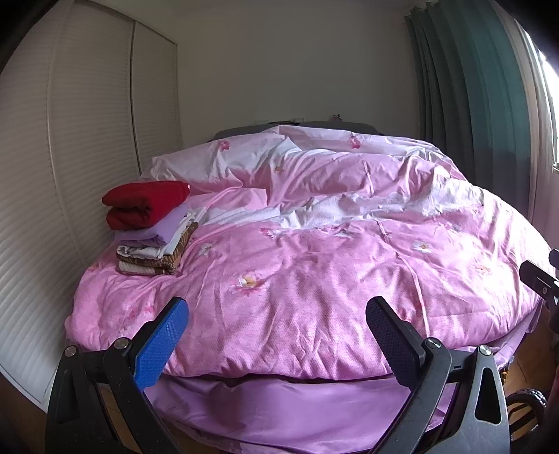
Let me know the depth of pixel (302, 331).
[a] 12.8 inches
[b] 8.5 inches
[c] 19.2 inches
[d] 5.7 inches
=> a
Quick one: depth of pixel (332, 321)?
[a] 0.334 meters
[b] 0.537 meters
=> a
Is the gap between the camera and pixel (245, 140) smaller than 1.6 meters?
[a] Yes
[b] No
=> a
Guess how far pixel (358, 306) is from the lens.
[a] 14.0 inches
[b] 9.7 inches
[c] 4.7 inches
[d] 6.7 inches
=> a
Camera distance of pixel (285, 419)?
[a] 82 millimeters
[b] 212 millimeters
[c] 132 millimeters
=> b
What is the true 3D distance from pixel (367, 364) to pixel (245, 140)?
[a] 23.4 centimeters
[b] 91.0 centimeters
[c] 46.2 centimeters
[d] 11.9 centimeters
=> b
